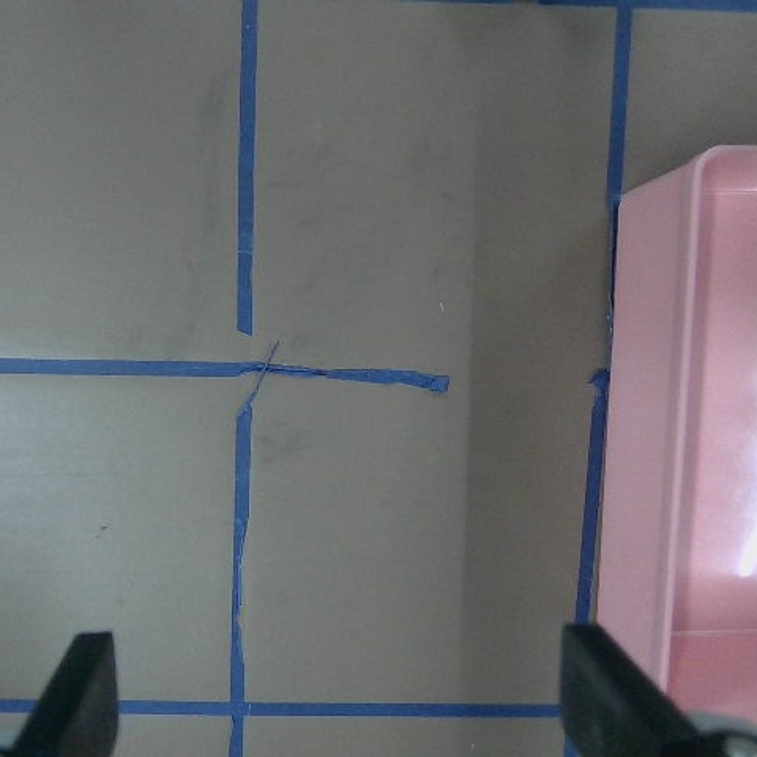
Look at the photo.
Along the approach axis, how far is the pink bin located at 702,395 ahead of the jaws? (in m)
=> 0.330
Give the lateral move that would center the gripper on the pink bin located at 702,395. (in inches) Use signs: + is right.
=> +10.5
